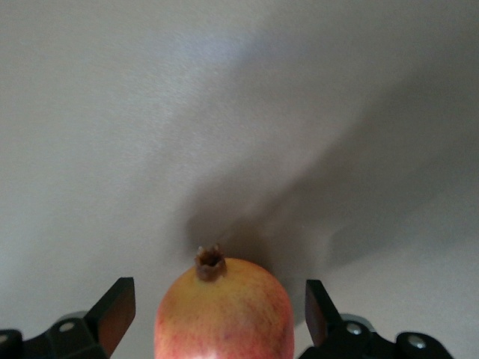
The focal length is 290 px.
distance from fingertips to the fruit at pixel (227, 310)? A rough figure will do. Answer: 0.03 meters
